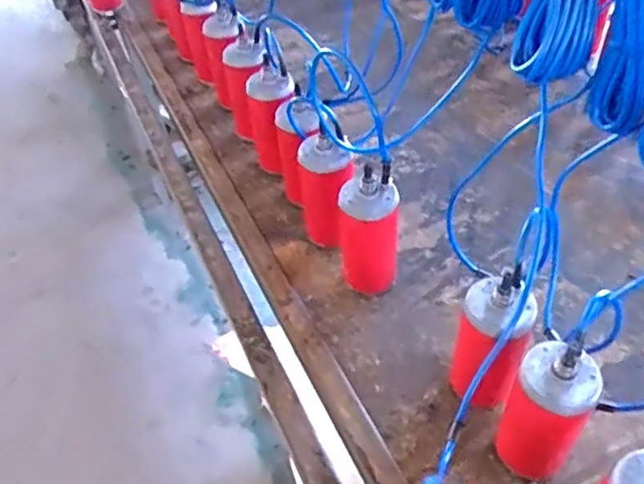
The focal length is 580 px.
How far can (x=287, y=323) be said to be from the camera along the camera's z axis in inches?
31.44

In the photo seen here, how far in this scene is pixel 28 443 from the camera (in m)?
1.573

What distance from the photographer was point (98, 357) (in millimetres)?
1692

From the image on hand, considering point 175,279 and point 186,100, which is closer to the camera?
point 186,100

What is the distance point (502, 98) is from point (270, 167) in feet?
1.573

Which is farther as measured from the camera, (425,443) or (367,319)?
(367,319)

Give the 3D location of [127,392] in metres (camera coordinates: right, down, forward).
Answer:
(-0.537, 0.417, 1.623)

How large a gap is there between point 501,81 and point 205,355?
1059 millimetres

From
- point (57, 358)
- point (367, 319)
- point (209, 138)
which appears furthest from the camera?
point (57, 358)

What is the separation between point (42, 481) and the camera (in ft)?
4.928

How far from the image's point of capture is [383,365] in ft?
2.444

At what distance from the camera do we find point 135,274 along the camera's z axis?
182.1 centimetres

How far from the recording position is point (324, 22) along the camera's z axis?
5.301ft

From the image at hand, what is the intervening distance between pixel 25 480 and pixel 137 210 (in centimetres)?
92.6

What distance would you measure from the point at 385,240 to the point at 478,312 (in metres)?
0.206

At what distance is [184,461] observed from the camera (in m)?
1.481

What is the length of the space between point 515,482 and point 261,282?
436 millimetres

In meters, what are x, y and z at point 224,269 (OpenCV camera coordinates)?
(-0.149, 0.043, 0.892)

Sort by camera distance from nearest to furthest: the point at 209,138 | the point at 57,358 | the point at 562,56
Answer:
the point at 562,56
the point at 209,138
the point at 57,358

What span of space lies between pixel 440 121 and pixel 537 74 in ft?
1.649

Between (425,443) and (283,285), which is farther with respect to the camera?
(283,285)

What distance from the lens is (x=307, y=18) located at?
62.18 inches

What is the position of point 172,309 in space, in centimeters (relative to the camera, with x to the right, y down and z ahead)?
(-45.5, 20.6, 178.8)
